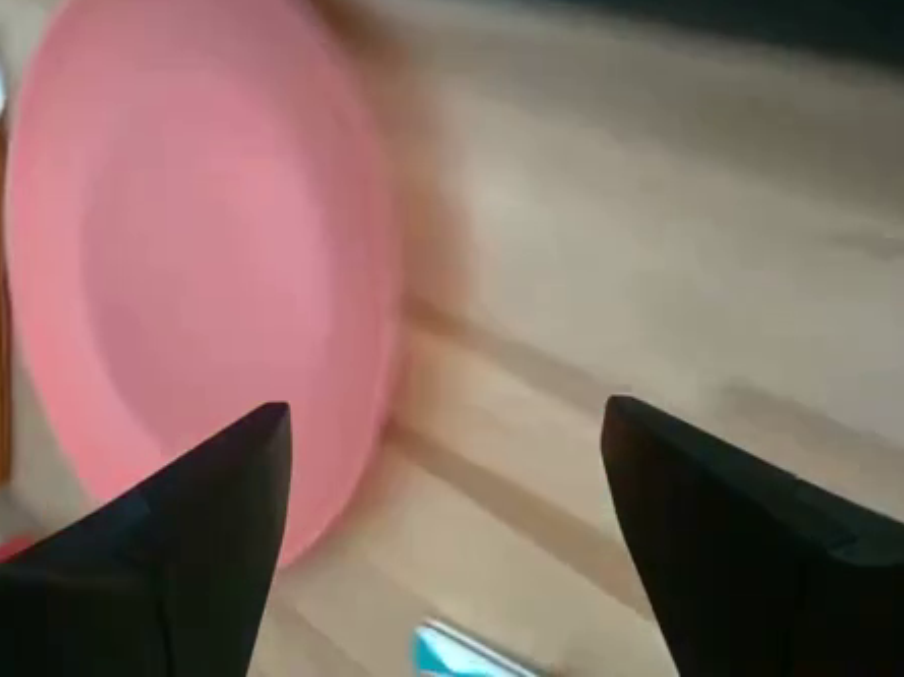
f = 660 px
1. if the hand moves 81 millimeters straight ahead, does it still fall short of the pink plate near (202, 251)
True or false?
true
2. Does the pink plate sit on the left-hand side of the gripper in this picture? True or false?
true
